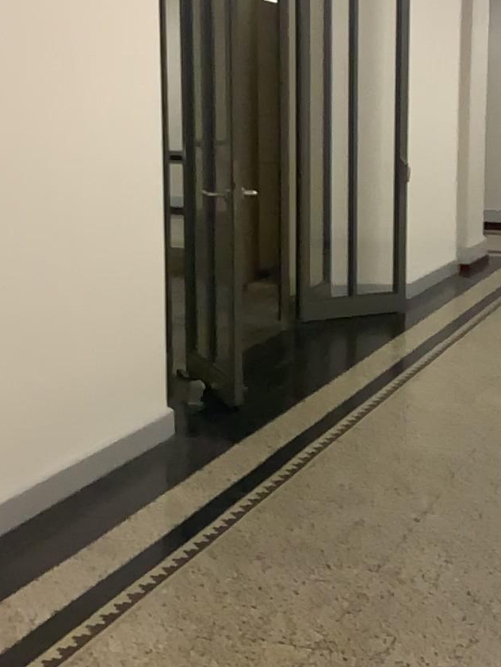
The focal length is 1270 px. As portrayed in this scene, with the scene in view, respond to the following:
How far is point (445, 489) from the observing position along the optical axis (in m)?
4.87

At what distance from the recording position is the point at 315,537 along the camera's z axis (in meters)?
4.44

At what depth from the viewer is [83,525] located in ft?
15.0

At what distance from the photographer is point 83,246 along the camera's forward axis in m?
4.89

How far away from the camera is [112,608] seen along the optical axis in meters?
3.87

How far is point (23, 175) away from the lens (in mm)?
4480

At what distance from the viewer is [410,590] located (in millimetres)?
3965
